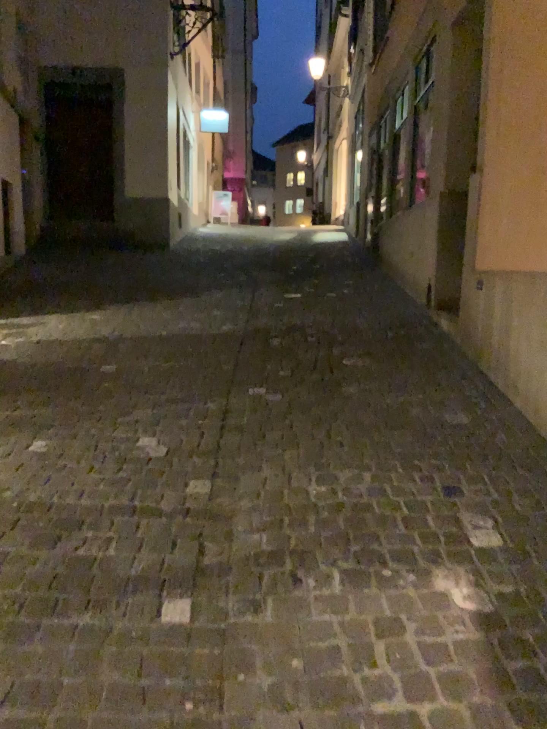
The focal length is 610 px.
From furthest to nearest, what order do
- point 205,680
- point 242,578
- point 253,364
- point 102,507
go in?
1. point 253,364
2. point 102,507
3. point 242,578
4. point 205,680

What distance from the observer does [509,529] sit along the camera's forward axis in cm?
215

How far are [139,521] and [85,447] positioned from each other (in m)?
0.71

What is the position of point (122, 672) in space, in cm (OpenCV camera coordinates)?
(-39, 81, 157)

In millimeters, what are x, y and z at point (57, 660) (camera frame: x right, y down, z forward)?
(-561, 793, 1587)

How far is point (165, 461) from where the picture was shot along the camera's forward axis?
2.72 m

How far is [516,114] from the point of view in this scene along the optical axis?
11.3 feet

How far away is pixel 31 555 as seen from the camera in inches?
79.1

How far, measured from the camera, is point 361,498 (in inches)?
94.0

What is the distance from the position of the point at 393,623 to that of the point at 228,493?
932 mm

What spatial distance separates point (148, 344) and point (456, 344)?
228 centimetres

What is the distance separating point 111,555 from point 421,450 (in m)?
1.46

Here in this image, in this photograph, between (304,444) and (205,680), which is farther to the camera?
(304,444)

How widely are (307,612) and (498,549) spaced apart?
2.35ft

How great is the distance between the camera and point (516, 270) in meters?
3.51

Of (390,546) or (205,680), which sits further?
(390,546)

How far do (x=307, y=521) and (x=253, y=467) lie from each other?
19.8 inches

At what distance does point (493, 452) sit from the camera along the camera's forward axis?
2.75m

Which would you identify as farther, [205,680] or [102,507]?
[102,507]

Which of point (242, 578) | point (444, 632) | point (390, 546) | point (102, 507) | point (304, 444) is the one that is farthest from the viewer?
point (304, 444)

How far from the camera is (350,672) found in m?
1.56

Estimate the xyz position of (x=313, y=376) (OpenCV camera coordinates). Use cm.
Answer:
(26, 12, 385)

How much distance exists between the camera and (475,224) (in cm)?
384
